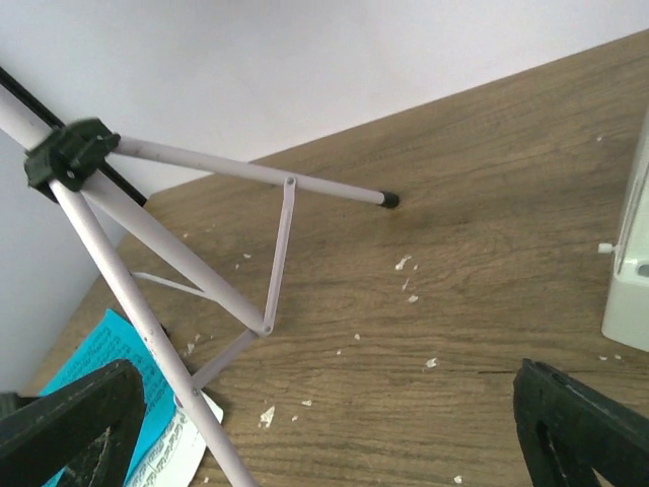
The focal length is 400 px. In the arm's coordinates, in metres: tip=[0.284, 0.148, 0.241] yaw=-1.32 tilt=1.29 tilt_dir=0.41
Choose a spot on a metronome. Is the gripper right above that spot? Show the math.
Metronome: pixel (631, 274)
Going straight down, the gripper lands: below the picture
Error right in the picture ≈ 0.116 m
Error up in the picture ≈ 0.110 m
Picture right, in the arm's axes = (cos(yaw), sin(yaw)) = (cos(-1.32), sin(-1.32)) = (0.248, -0.969)
Picture up, in the arm's axes = (-sin(yaw), cos(yaw)) = (0.969, 0.248)
Move = error right × picture right + error up × picture up = 0.116 × (0.248, -0.969) + 0.110 × (0.969, 0.248) = (0.135, -0.085) m
Target = tip + move = (0.284, 0.148) + (0.135, -0.085) = (0.419, 0.063) m
Distance to move = √(0.135² + (-0.085)²) = 0.160 m
Lined up (within 0.02 m)? 0.160 ≥ 0.02, so no
